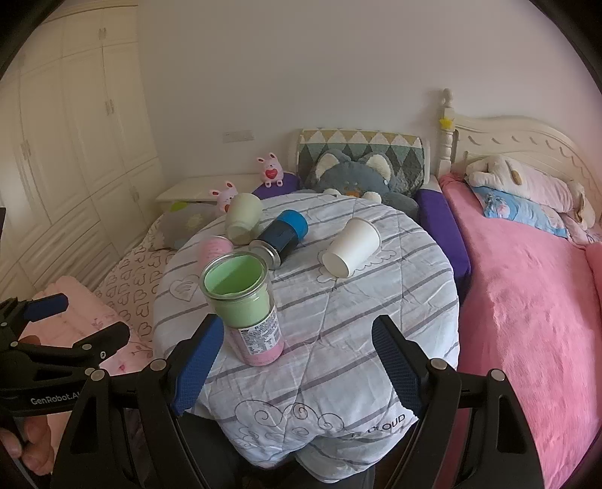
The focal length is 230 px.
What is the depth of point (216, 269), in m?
0.23
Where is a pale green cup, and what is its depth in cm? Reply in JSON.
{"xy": [235, 281], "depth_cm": 23.9}
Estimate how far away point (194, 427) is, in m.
0.35
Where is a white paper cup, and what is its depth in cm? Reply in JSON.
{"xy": [358, 240], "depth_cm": 35.6}
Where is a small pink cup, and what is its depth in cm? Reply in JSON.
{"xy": [214, 246], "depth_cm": 38.1}
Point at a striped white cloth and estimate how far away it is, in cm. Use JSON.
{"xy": [324, 403], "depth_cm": 21.8}
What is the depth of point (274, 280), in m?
0.39
